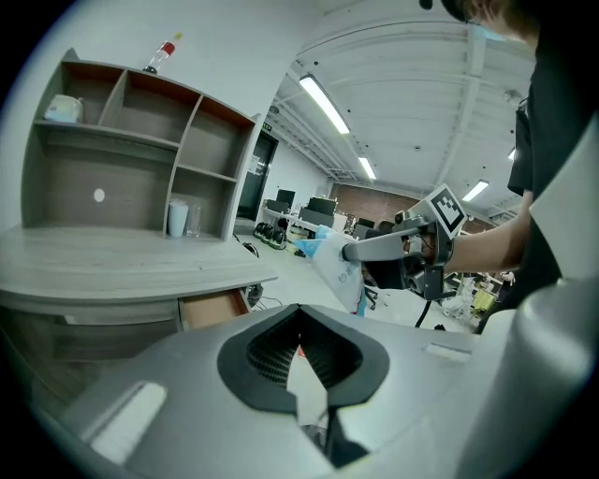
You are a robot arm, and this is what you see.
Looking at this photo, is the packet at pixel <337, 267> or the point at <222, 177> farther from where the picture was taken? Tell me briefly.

The point at <222, 177> lies farther out.

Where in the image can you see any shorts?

I'd need a view that shows the shorts, and this one doesn't.

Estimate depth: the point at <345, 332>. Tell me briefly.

That's 0.2 feet.

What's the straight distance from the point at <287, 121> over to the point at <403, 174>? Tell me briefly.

They're about 11.5 feet apart.

